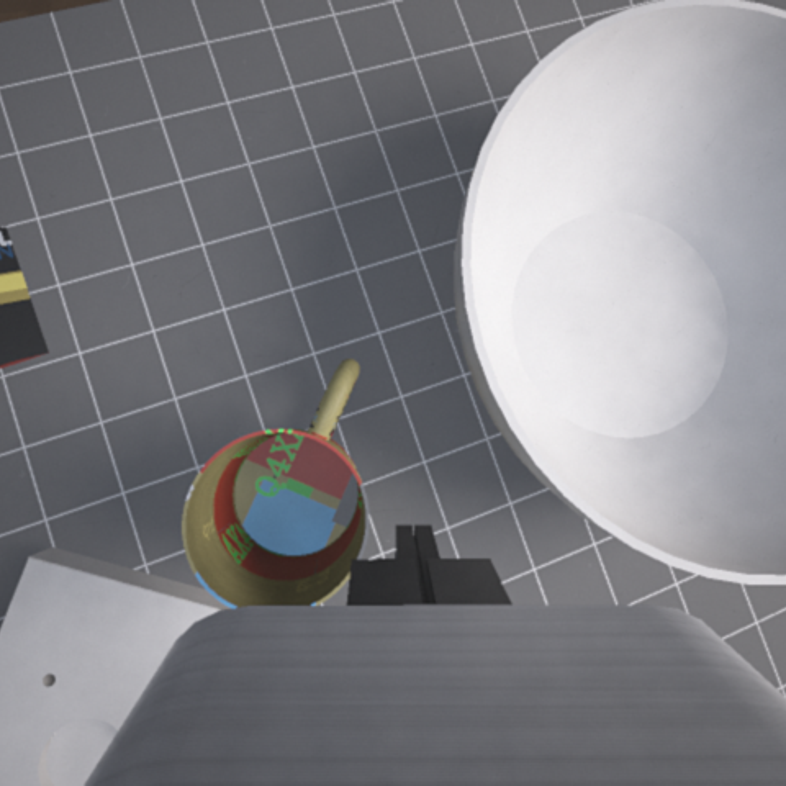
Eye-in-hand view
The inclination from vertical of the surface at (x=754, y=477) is 41 deg.
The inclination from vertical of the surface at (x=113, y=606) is 90 deg.
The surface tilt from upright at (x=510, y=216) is 46 deg.
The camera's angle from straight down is 9 deg.
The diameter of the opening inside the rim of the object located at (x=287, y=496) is 7 cm.
